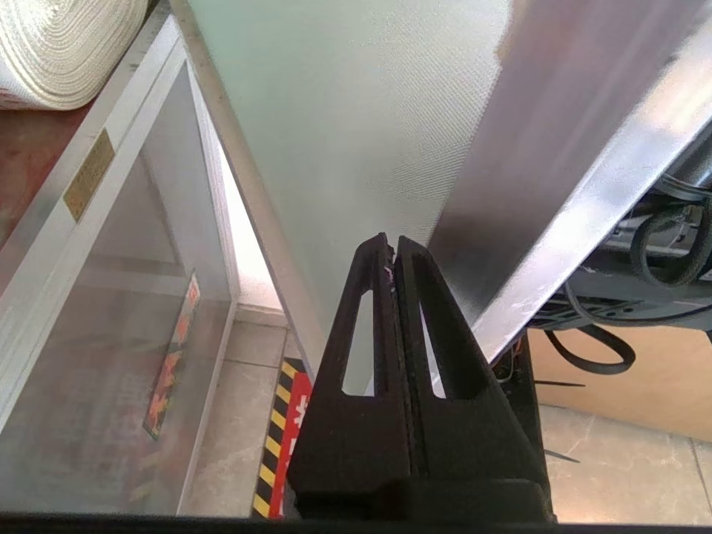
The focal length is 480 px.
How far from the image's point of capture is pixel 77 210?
17.45 inches

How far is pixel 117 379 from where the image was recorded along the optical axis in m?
0.579

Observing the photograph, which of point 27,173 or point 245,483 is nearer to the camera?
point 27,173

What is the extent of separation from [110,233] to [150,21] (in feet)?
0.868

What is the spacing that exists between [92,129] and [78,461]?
346 millimetres

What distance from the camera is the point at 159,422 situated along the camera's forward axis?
75.9 centimetres

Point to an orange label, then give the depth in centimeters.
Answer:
(173,357), 79.4 centimeters

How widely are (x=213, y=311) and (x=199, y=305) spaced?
128 mm

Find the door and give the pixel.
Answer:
(355, 111)

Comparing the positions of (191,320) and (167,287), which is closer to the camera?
(167,287)

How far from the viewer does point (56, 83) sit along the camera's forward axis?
0.426 metres

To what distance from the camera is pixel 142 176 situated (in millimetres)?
575

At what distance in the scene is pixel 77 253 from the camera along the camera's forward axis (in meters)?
0.450

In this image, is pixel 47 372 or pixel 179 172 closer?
pixel 47 372

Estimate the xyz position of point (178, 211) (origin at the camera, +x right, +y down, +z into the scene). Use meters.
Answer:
(-0.269, -0.084, 0.720)

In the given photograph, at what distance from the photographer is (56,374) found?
1.442ft

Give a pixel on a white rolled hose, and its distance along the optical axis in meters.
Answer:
(22, 44), 0.385 meters

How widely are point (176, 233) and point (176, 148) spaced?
0.417 feet

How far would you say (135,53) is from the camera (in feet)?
1.766

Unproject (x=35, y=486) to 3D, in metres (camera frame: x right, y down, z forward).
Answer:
(-0.291, 0.200, 0.425)
